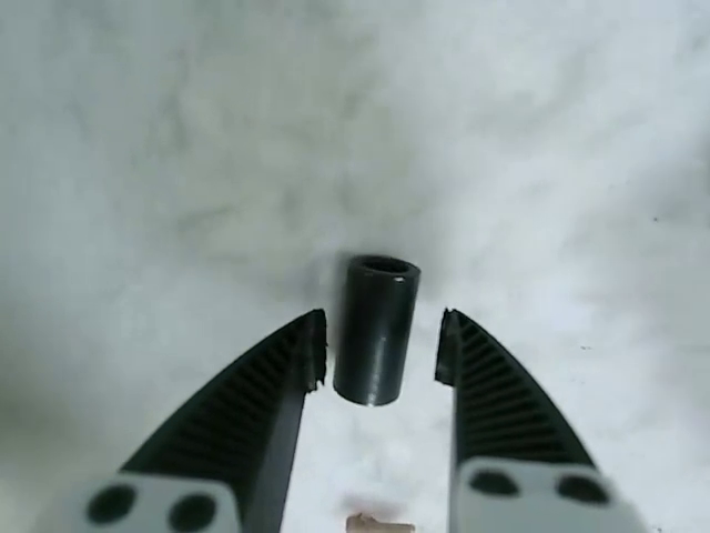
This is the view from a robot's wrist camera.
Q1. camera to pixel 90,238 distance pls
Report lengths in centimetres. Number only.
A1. 12.9

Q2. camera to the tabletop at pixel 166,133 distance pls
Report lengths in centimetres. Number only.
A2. 12.5

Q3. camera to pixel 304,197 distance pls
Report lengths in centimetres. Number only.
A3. 13.0

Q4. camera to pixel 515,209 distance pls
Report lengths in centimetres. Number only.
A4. 13.5

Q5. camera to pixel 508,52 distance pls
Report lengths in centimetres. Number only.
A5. 12.4

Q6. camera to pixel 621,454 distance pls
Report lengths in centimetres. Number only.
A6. 15.6

